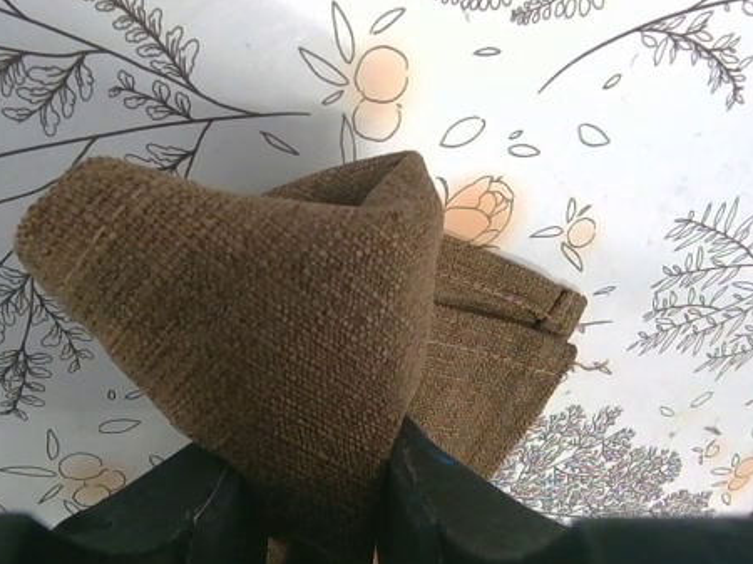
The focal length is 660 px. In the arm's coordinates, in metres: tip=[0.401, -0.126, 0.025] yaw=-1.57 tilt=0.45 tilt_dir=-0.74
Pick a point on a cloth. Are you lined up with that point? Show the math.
Cloth: pixel (308, 313)
Going straight down, the gripper lands at: (311, 384)
Offset right in the image ≈ -0.012 m
Offset up in the image ≈ 0.045 m
Image right, in the arm's axes = (cos(yaw), sin(yaw)) = (cos(-1.57), sin(-1.57)) = (0.001, -1.000)
Image up, in the arm's axes = (-sin(yaw), cos(yaw)) = (1.000, 0.001)
Move = offset right × image right + offset up × image up = -0.012 × (0.001, -1.000) + 0.045 × (1.000, 0.001) = (0.045, 0.012) m
New position = tip + move = (0.401, -0.126) + (0.045, 0.012) = (0.446, -0.114) m
Distance to move = √(0.045² + 0.012²) = 0.047 m
Lined up (within 0.02 m)? 0.047 ≥ 0.02, so no
